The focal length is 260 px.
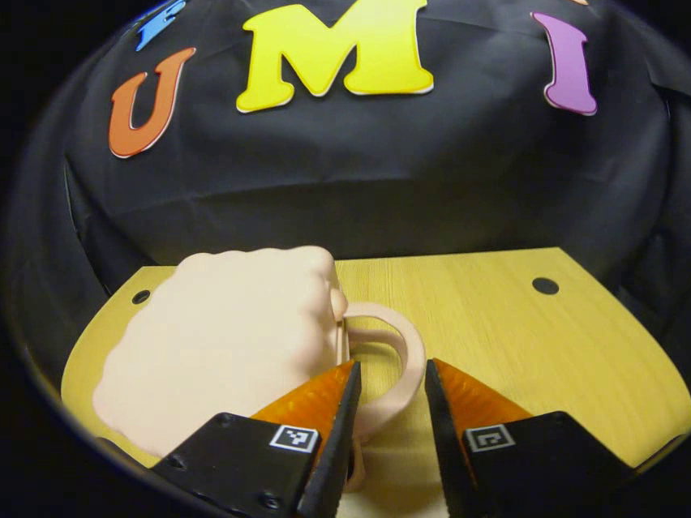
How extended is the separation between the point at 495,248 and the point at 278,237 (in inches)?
17.69

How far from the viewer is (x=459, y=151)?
14.36 inches

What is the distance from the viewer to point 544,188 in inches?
14.66

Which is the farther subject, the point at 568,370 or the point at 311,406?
the point at 568,370

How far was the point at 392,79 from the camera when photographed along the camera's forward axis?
30.9cm

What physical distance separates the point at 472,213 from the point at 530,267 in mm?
167

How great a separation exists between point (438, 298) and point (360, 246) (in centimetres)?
19.6

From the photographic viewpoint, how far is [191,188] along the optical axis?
45.8 cm

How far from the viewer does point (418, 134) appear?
35.9 centimetres

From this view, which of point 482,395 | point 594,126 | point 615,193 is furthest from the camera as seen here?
point 615,193

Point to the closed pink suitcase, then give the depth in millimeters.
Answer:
(222, 341), 135 millimeters

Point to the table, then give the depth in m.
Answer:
(555, 349), 0.240 m

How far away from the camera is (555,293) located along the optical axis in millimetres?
325

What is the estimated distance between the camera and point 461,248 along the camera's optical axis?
47.9 cm

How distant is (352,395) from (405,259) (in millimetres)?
399

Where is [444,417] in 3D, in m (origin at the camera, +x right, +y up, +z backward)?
(0.035, -0.073, -0.079)

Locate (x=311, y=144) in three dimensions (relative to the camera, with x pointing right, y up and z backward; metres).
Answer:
(-0.066, 0.214, -0.391)

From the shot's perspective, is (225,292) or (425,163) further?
(425,163)

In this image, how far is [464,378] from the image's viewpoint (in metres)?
0.10
